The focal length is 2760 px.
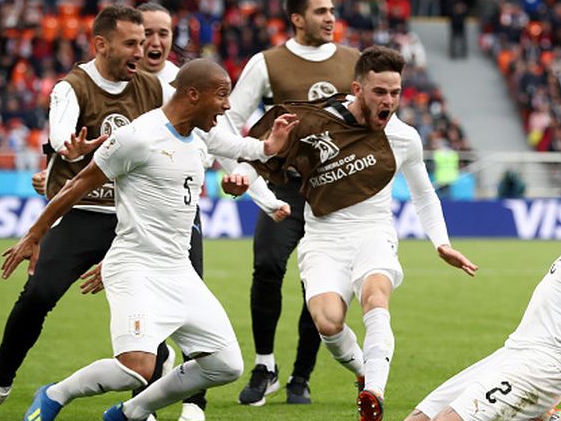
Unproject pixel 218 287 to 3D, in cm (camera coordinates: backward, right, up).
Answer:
(-3346, -75, -93)

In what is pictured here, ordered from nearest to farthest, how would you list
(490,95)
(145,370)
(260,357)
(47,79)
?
(145,370), (260,357), (47,79), (490,95)

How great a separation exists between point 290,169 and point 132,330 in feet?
14.0

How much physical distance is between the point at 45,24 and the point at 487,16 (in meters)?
17.2

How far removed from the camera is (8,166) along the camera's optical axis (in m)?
51.3

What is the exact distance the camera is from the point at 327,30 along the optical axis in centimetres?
1889

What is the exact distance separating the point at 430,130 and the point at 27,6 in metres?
10.8

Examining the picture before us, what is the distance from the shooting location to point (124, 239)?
1470cm

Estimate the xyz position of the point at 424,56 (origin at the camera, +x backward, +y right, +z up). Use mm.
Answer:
(-75625, 3954, 4229)

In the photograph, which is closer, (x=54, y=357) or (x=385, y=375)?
(x=385, y=375)

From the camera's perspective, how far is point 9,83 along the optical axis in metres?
59.1

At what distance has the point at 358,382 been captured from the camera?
55.9ft

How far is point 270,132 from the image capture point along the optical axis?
56.1ft

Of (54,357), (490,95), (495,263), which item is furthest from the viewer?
(490,95)

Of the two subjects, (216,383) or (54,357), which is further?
(54,357)

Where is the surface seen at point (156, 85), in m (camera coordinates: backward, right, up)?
(-16.61, -0.75, 0.75)

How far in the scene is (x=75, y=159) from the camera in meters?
14.8

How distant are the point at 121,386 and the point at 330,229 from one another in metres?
3.07

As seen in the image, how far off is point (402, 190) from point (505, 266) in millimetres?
12580

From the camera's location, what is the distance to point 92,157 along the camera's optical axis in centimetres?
1557

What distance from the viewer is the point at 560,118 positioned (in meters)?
66.2

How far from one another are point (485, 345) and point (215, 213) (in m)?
25.4

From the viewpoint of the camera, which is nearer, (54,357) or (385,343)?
(385,343)
